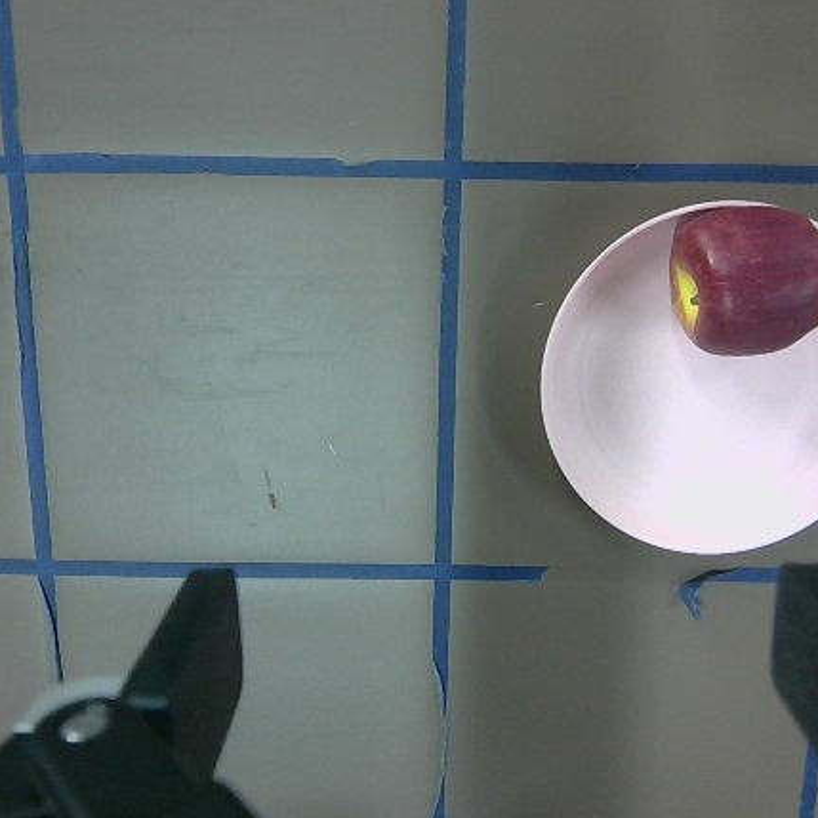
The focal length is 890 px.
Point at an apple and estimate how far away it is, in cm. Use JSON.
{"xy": [750, 265], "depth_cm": 42.1}
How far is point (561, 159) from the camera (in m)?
0.485
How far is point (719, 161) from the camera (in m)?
0.486
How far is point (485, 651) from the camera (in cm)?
54.6
